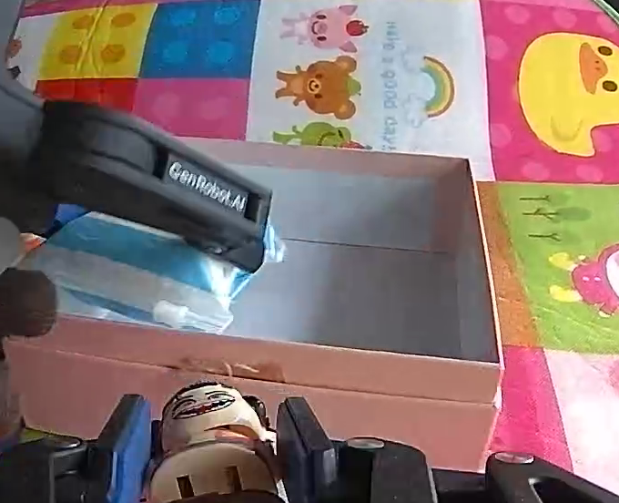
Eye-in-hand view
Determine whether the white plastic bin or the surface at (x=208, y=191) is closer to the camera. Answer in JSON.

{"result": null}

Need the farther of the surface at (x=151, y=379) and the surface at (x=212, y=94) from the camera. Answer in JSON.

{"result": "surface at (x=212, y=94)"}

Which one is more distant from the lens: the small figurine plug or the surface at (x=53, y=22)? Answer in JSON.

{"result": "surface at (x=53, y=22)"}

